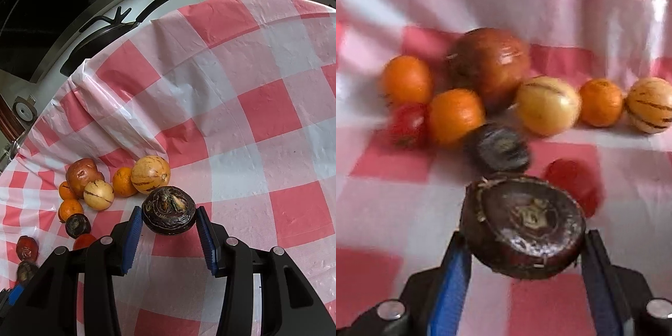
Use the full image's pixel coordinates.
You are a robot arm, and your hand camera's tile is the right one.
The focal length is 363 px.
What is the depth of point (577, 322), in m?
0.16
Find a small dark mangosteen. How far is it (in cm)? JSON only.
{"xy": [500, 147], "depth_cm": 22.2}
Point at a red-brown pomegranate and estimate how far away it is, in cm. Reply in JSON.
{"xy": [492, 63], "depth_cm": 25.4}
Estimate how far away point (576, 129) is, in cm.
28.1
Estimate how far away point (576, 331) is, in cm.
15.3
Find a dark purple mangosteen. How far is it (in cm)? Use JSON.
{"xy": [524, 231], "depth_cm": 11.0}
